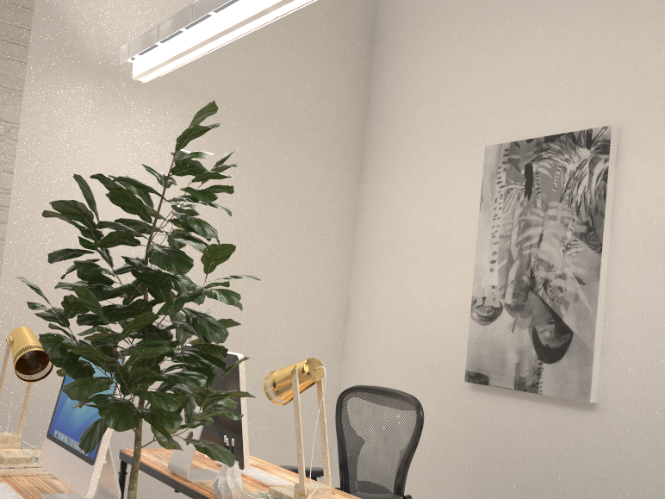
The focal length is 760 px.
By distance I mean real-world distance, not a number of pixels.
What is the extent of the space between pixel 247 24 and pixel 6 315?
70.6 inches

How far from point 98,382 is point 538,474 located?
8.26 ft

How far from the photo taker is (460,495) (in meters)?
3.71

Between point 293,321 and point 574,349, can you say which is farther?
point 293,321

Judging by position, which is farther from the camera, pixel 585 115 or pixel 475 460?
pixel 475 460

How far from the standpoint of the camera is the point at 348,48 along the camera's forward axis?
4.71 m

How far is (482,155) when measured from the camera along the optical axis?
391 centimetres

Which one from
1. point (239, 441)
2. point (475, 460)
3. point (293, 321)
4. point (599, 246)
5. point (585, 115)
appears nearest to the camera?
point (239, 441)

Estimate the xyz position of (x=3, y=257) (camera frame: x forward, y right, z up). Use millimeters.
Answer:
(3533, -1494, -37)

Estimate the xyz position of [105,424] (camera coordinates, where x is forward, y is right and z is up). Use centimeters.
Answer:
(145, -43, -33)

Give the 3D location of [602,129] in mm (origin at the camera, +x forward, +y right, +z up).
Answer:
(3284, 1167, 517)

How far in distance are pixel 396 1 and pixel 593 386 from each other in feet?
8.78

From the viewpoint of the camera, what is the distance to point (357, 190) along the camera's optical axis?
4.73m

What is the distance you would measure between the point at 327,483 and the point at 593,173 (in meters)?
1.79

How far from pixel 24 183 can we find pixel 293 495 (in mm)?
2044

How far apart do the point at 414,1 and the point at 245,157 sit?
138 cm

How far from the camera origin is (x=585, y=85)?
3.45 meters

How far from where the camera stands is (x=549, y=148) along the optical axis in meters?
3.51

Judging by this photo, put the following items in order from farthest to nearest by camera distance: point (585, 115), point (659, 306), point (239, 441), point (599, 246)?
point (585, 115), point (599, 246), point (659, 306), point (239, 441)

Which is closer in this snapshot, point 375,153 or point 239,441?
point 239,441

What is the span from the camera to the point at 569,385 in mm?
3231

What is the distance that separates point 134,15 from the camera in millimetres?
3923

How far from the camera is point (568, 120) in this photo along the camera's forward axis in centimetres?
350
